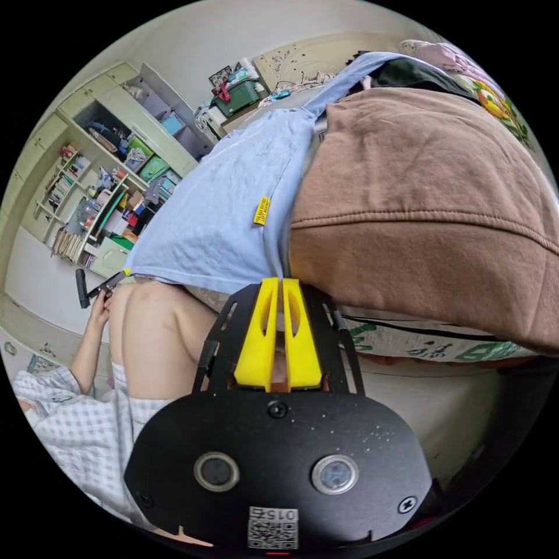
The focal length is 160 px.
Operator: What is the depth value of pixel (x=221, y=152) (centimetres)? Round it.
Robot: Looks like 47 cm.
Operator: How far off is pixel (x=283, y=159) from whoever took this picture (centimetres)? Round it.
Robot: Approximately 22 cm.
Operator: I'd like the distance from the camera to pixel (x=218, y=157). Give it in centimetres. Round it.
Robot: The depth is 44 cm.
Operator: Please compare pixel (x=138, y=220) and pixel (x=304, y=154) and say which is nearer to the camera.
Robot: Looks like pixel (x=304, y=154).
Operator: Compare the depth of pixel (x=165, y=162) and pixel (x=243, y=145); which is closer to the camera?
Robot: That would be pixel (x=243, y=145).
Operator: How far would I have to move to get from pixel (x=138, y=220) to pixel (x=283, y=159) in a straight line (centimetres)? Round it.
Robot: Somewhere around 264 cm.
